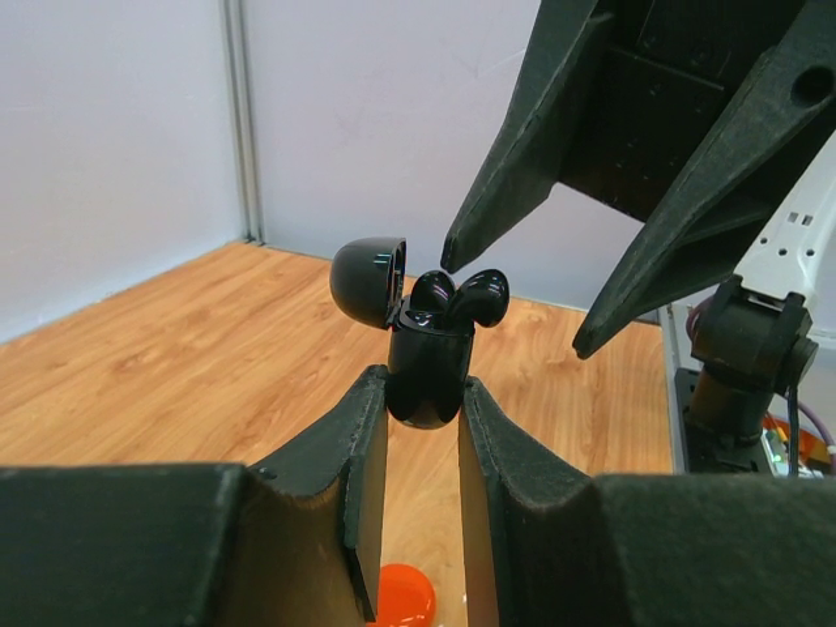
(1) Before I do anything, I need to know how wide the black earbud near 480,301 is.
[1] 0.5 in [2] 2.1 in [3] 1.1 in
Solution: 1
